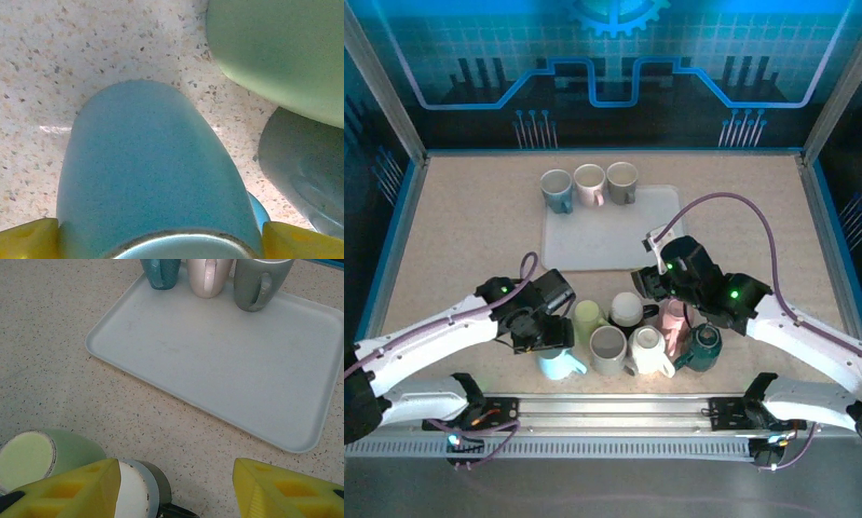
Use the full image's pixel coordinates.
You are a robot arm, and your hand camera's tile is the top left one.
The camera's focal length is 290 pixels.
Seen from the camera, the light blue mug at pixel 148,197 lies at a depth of 3 in.
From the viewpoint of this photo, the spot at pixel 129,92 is 6 in away.
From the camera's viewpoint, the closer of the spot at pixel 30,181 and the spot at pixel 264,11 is the spot at pixel 264,11.
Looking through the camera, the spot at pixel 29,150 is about 6 in away.
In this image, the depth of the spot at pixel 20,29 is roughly 5 in.
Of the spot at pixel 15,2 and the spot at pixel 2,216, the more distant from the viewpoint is the spot at pixel 2,216.
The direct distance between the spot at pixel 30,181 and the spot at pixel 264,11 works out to 6 in.
